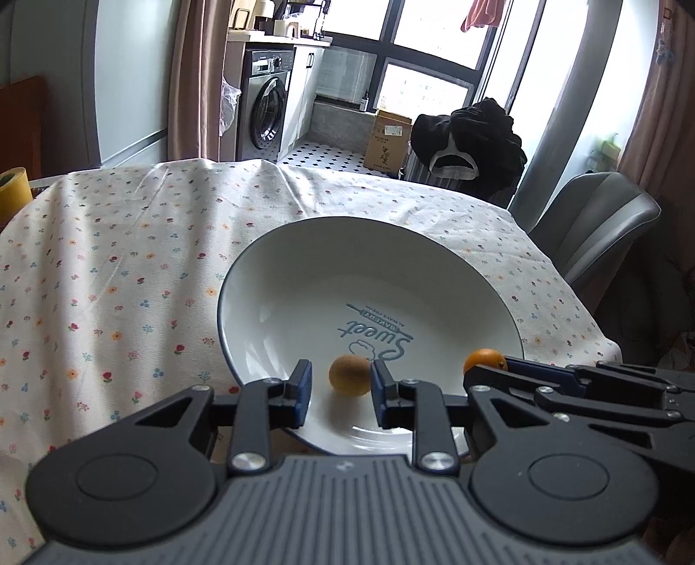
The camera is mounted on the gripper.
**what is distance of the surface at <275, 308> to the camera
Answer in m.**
0.218m

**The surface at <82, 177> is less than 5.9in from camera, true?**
no

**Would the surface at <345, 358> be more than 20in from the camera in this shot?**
no

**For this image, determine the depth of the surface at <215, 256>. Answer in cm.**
25.7cm

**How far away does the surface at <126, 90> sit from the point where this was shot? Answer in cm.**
62.9cm

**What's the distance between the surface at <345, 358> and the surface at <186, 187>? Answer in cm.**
29.4cm

